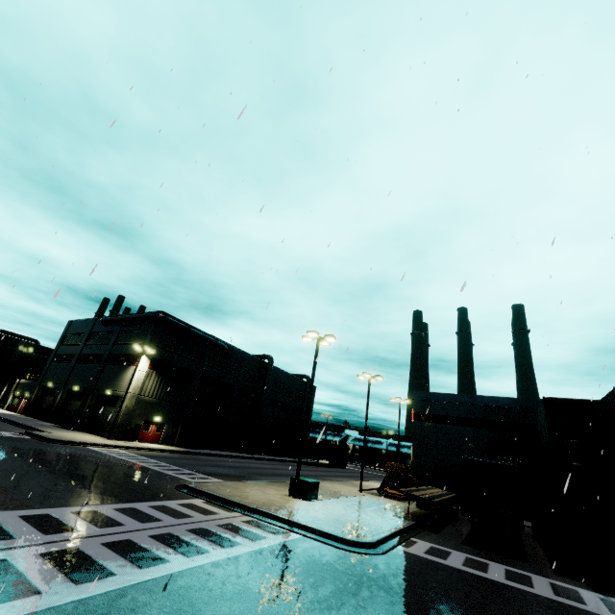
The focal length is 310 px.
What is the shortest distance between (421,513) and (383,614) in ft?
53.7

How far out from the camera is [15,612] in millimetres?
4996

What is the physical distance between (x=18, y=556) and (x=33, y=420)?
4403 centimetres

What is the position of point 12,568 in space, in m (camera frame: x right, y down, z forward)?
(-5.96, 5.28, 6.23)

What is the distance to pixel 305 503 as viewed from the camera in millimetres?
17000

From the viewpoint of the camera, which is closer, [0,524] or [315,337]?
[0,524]

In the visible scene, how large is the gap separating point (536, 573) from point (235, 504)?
1293 cm

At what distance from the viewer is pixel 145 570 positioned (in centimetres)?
710

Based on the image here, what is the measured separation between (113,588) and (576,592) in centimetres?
1507

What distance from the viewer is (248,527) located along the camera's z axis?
11773 mm

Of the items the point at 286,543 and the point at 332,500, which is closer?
the point at 286,543

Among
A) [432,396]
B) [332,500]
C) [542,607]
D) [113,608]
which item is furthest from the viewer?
[432,396]

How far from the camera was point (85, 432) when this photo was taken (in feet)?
114

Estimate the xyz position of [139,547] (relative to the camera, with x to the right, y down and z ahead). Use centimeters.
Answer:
(-451, 645, 827)

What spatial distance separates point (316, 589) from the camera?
767 centimetres

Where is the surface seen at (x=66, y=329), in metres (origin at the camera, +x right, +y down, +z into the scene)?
(-38.92, 3.50, 49.72)

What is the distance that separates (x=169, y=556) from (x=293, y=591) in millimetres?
3339

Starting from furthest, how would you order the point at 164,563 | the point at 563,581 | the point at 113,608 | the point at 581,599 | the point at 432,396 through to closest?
the point at 432,396 > the point at 563,581 > the point at 581,599 > the point at 164,563 > the point at 113,608

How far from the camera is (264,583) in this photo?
749cm

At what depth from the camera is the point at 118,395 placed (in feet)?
116

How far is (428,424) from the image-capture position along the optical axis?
35.5 m

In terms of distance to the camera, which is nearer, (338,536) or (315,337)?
(338,536)

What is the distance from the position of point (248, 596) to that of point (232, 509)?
7733mm
